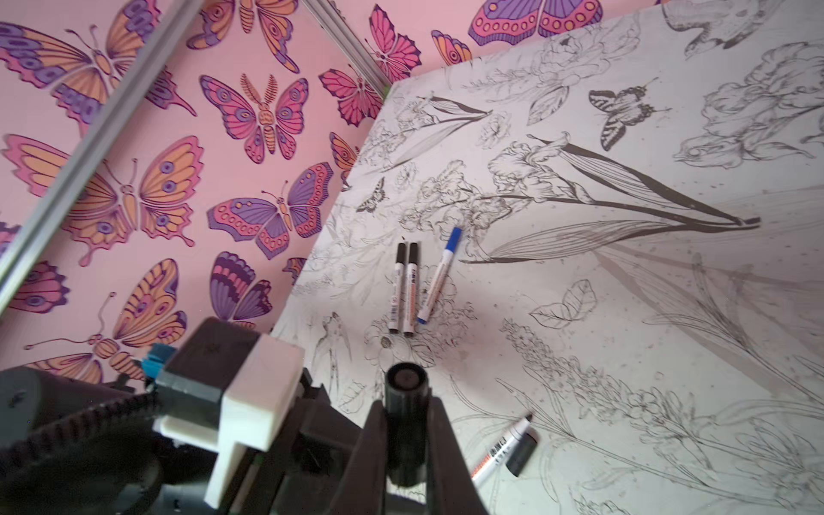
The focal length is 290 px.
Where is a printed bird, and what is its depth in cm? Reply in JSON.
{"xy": [728, 20], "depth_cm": 31.1}
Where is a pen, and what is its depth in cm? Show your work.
Position in the image: (447, 254)
Edge pixels: (420, 323), (459, 227)
Apparent size = √((459 - 420)² + (323 - 227)²) = 104 px
Real size ≈ 13.7 cm
Depth = focal length × real size / apparent size = 290 × 13.7 / 104 = 38.2 cm
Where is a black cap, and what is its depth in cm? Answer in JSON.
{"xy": [516, 462], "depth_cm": 26.6}
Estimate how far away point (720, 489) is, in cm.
19.9
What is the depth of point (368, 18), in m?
0.633
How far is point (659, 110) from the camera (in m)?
0.318
